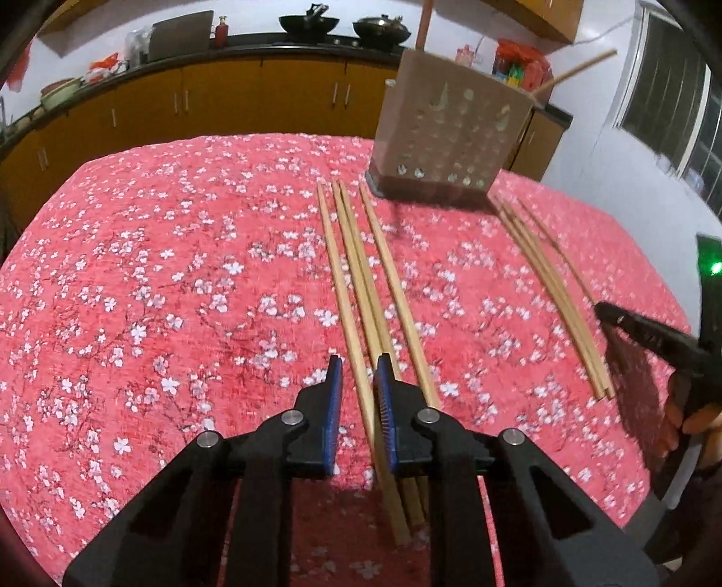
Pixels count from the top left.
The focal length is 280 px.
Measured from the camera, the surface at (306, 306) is 6 in away.
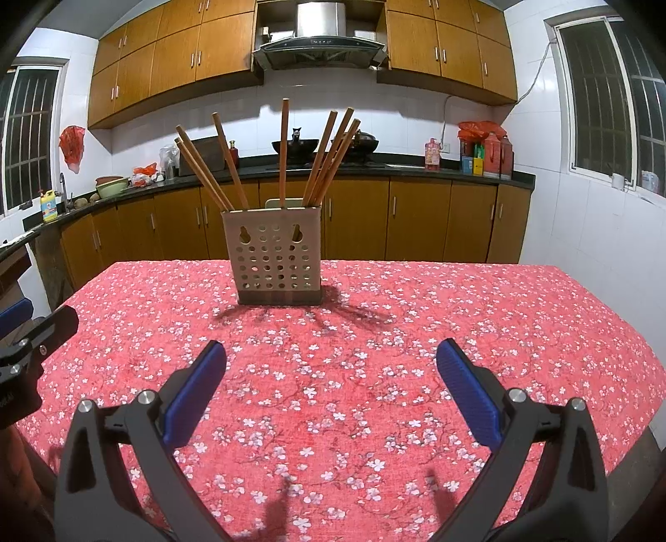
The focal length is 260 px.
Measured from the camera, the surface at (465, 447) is 6 in away.
